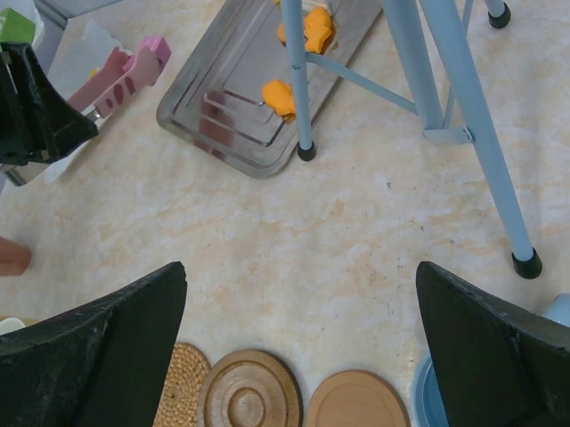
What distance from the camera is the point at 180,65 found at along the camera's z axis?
60.6cm

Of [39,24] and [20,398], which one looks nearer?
[20,398]

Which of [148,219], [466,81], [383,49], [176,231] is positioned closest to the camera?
[466,81]

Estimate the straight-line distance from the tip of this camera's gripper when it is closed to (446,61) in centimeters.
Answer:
12.2

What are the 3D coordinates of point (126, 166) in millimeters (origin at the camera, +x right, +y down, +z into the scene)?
(-236, -70, 589)

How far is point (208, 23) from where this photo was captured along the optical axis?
0.607m

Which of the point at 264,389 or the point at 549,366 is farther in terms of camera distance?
the point at 264,389

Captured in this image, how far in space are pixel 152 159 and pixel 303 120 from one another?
293mm

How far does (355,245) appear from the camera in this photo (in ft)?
1.228

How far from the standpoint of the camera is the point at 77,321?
0.292 ft

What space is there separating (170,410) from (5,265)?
14.60 inches

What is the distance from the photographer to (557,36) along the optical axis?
0.342 metres

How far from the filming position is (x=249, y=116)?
499 millimetres

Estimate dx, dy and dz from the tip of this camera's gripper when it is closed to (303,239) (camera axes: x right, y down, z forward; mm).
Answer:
(13, 6, 256)

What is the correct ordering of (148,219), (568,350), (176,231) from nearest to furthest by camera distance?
(568,350) → (176,231) → (148,219)

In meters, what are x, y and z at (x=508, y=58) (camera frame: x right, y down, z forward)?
(0.217, -0.151, 0.358)

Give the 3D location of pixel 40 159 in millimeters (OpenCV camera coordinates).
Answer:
(-213, -47, 348)

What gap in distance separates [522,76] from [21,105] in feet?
1.454

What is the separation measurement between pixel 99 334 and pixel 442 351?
9.7 centimetres

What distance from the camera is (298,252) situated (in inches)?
15.86

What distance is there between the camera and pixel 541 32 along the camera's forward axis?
13.79 inches

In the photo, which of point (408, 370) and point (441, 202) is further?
point (441, 202)

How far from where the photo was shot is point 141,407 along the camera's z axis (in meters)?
0.110

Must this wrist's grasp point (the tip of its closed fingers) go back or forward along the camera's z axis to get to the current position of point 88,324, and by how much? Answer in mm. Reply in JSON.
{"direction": "back", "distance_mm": 61}

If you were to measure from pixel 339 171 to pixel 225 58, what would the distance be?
271mm

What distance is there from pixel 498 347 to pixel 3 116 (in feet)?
1.249

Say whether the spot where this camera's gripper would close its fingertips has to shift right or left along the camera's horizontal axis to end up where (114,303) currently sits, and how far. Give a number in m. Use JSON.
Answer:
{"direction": "left", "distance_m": 0.049}
